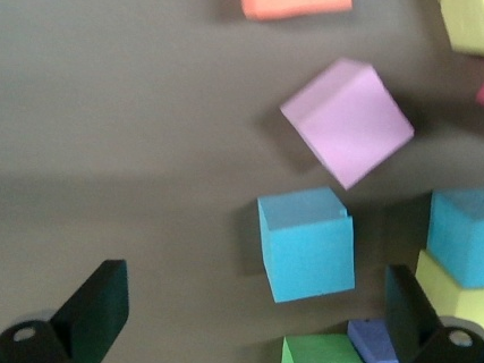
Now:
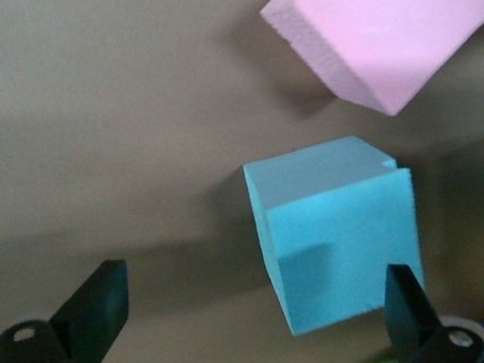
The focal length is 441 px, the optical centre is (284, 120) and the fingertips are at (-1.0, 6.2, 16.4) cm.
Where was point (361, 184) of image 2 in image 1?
[324, 223]
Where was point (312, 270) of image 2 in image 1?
[291, 267]
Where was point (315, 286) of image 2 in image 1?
[291, 276]
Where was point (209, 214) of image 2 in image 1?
[232, 224]
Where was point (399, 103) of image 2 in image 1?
[350, 183]
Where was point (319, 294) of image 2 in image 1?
[293, 282]
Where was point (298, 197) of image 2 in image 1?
[287, 226]
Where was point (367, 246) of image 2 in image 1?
[325, 259]
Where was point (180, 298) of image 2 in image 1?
[208, 274]
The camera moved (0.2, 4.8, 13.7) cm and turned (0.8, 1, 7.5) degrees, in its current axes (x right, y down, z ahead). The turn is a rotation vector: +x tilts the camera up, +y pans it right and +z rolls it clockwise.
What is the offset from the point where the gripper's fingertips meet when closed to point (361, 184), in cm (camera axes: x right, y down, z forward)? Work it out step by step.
Same point in image 1: (324, 223)
Lens distortion: small
Corrected for the turn = (324, 223) rotated by (-0.8, -1, -7.5) degrees = (330, 224)
Shift in y = 224 - 184 = 40 px
Pixels from centre = 224 - 120 = 104 px
Depth = (focal length * move down - pixels from centre * move ahead) / shift = (441 * 4.8 - 104 * 13.7) / 40 = (2116.8 - 1424.8) / 40 = 692 / 40 = 17.3 cm
Right of the camera = (x - centre x) * depth / focal length = (361 - 284) * 17.3 / 441 = 3.0 cm
Down from the camera = (y - centre y) * depth / focal length = (184 - 120) * 17.3 / 441 = 2.5 cm
Offset = (right, down, depth) - fingertips = (3.0, 2.5, 17.3) - (-1.0, 6.2, 16.4) = (4.0, -3.7, 0.9) cm
Between the fingers? no
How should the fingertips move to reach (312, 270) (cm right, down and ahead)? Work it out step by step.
Same point in image 1: (291, 267)
Lens distortion: small, but the shift is too small to rely on once the turn is undone
Estimated depth ~ 17.8 cm
Right of the camera = (x - centre x) * depth / focal length = (312 - 284) * 17.8 / 441 = 1.1 cm
Down from the camera = (y - centre y) * depth / focal length = (270 - 120) * 17.8 / 441 = 6.1 cm
Offset = (right, down, depth) - fingertips = (1.1, 6.1, 17.8) - (-1.0, 6.2, 16.4) = (2.1, -0.1, 1.4) cm
Between the fingers? maybe
